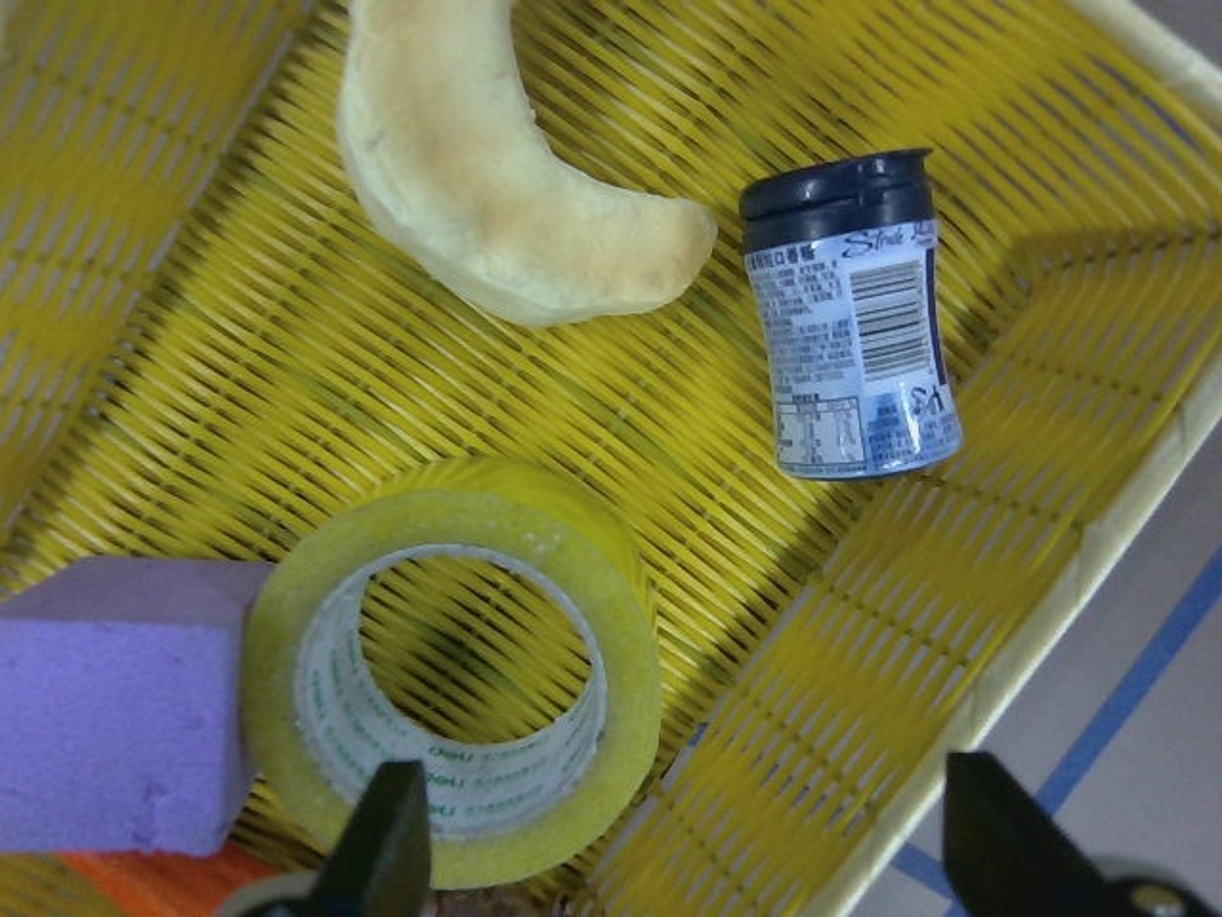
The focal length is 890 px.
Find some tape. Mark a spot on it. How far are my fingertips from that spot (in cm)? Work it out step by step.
Where the fingertips would meet: pixel (680, 780), depth ≈ 16.0 cm
Tape: pixel (516, 807), depth ≈ 24.0 cm
Ahead = object depth - fingertip depth = 24.0 - 16.0 = 8.0 cm
Right of the fingertips ≈ -3.9 cm
Down from the fingertips ≈ 3.6 cm
Straight-line distance = √(ahead² + right² + down²) = √(8.0² + (-3.9)² + 3.6²) = 9.6 cm
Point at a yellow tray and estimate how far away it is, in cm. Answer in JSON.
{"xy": [226, 362], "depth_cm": 26.2}
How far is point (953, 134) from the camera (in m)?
0.24
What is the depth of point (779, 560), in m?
0.28
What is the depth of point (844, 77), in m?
0.25
